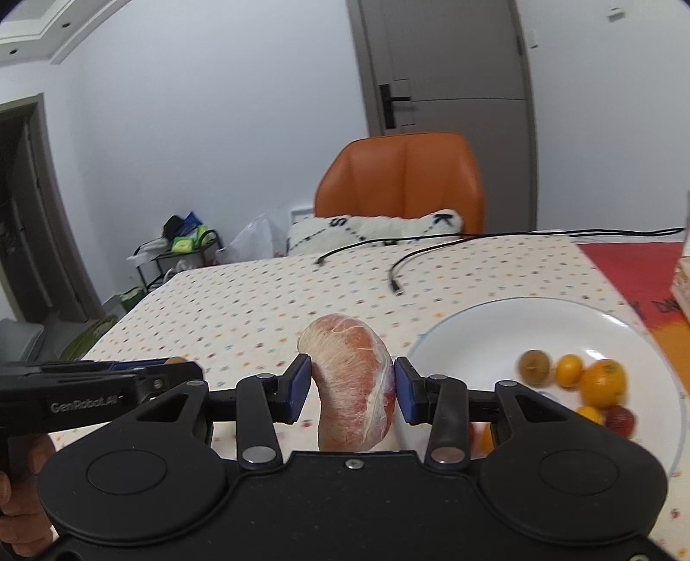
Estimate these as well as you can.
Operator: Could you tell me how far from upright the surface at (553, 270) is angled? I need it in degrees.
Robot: 90
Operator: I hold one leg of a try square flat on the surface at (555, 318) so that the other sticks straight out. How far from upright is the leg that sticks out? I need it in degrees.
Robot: 41
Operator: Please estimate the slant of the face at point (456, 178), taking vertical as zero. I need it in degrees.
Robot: 23
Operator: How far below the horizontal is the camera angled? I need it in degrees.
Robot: 27
